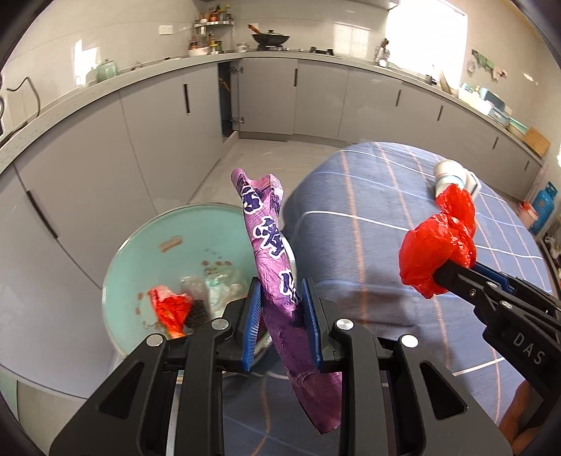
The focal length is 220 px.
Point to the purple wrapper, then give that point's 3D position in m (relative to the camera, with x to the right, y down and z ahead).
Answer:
[277, 267], at (-0.002, 0.020, 0.119)

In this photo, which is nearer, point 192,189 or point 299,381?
point 299,381

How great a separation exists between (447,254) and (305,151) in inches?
66.96

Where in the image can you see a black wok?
(271, 38)

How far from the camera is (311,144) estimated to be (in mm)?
1758

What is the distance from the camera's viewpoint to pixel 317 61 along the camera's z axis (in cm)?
120.8

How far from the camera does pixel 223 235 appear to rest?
308 millimetres

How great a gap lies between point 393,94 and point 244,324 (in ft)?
6.07

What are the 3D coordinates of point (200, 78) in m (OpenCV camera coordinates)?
(-0.407, -0.777, 0.843)

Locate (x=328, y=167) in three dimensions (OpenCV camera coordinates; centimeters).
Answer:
(7.5, -10.1, 32.5)

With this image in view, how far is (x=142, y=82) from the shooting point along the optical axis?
48.7cm

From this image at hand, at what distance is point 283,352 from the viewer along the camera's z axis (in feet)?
0.36

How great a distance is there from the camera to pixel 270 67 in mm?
1281

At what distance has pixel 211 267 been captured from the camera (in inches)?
14.20

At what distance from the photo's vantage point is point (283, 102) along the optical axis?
149.3cm

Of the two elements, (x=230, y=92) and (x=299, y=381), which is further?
(x=230, y=92)

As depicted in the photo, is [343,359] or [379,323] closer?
[343,359]

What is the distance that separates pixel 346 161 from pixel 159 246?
12.81 inches

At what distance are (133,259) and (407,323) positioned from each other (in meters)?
0.32
